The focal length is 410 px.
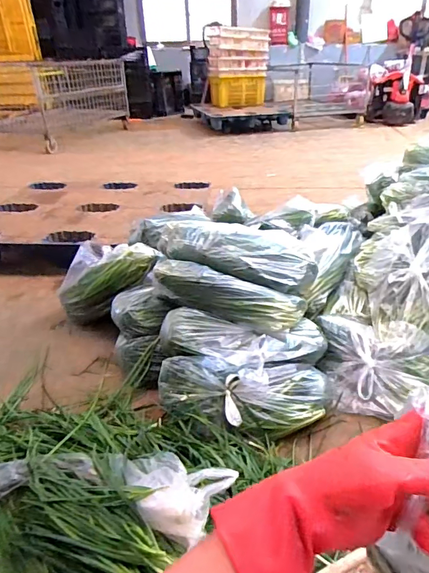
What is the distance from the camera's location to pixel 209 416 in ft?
3.32

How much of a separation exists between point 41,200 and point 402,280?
6.664 feet

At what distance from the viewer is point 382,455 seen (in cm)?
26.9

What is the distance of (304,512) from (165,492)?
55.3 centimetres

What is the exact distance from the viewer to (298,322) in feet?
3.96

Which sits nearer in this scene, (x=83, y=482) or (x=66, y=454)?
(x=83, y=482)

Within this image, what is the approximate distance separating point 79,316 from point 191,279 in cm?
48.0

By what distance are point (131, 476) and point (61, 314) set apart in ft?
2.80

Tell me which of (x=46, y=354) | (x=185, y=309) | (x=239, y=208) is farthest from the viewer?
(x=239, y=208)

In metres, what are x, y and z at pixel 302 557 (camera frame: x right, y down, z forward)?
(0.059, 0.183, 0.272)

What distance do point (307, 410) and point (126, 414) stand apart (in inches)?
18.77

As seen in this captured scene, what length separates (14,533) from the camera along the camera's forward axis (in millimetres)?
788

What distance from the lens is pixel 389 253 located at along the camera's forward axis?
124.7 centimetres

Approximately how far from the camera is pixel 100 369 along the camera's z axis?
4.237 ft

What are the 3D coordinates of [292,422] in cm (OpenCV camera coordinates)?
(19.4, 33.7, 100.6)

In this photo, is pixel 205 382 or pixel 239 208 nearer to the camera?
pixel 205 382

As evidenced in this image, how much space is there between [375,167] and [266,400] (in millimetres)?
1179

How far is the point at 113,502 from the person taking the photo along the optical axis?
0.77 metres

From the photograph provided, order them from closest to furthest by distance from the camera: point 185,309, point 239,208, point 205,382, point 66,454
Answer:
1. point 66,454
2. point 205,382
3. point 185,309
4. point 239,208

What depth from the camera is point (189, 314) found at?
1.17m

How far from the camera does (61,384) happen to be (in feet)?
4.13

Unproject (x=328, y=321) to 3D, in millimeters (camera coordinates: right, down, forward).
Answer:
(337, 103, 1199)
